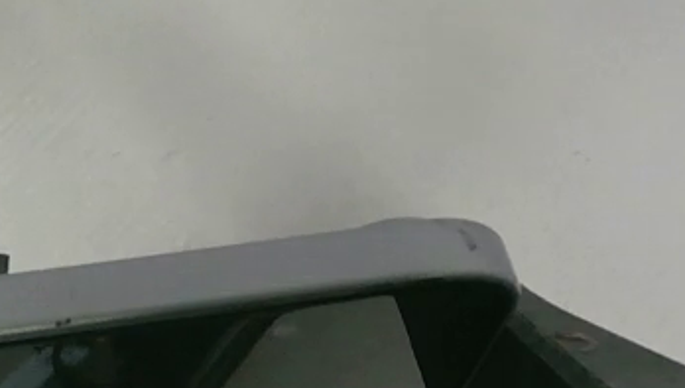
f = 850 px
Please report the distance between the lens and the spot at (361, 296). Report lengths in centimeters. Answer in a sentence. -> In this image, the depth of the spot at (361, 296) is roughly 9.9 cm.
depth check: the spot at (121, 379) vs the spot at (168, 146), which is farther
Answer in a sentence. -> Comparing the spot at (121, 379) with the spot at (168, 146), the object at greater depth is the spot at (168, 146).
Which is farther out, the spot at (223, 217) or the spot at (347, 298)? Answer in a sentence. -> Given the spot at (223, 217) and the spot at (347, 298), the farther one from the lens is the spot at (223, 217).
